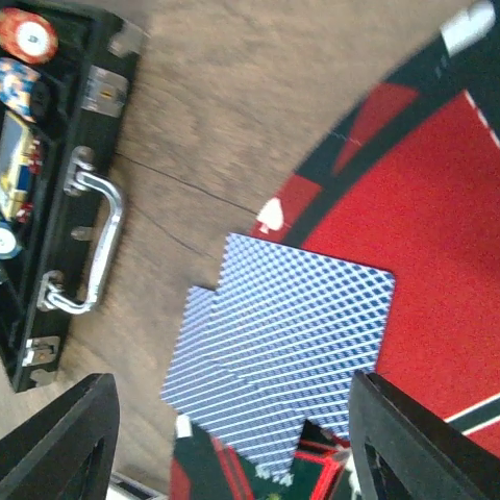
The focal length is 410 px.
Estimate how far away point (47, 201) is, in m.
0.283
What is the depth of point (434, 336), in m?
0.130
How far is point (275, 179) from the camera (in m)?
0.184
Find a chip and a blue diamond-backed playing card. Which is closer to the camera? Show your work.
Chip: at (23, 33), depth ≈ 35.3 cm
Blue diamond-backed playing card: at (296, 322), depth ≈ 16.7 cm
Depths: 16.7 < 35.3
Closer: blue diamond-backed playing card
